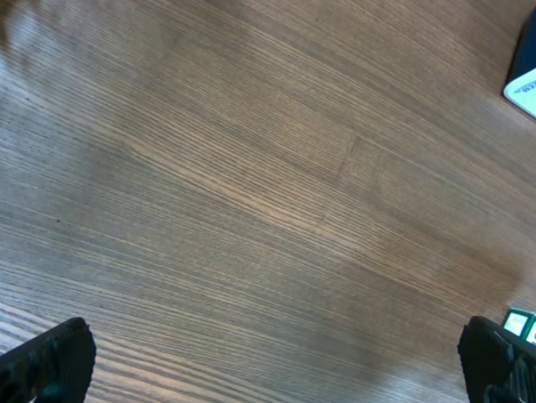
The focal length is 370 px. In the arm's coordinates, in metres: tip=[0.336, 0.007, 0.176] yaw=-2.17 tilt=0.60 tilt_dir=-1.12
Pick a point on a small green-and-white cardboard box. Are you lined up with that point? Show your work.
Small green-and-white cardboard box: at (525, 325)
Spot straight below the gripper: (195, 265)
Offset right in the picture ≈ 0.325 m
Offset up in the picture ≈ -0.068 m
Picture right, in the arm's axes = (cos(yaw), sin(yaw)) = (cos(-2.17), sin(-2.17)) = (-0.564, -0.826)
Picture up, in the arm's axes = (-sin(yaw), cos(yaw)) = (0.826, -0.564)
Move = offset right × picture right + offset up × picture up = 0.325 × (-0.564, -0.826) + (-0.068) × (0.826, -0.564) = (-0.239, -0.230) m
Goal = tip + move = (0.336, 0.007) + (-0.239, -0.230) = (0.097, -0.223) m
Length of the move = √((-0.239)² + (-0.230)²) = 0.332 m
Lined up (within 0.02 m)? 0.332 ≥ 0.02, so no
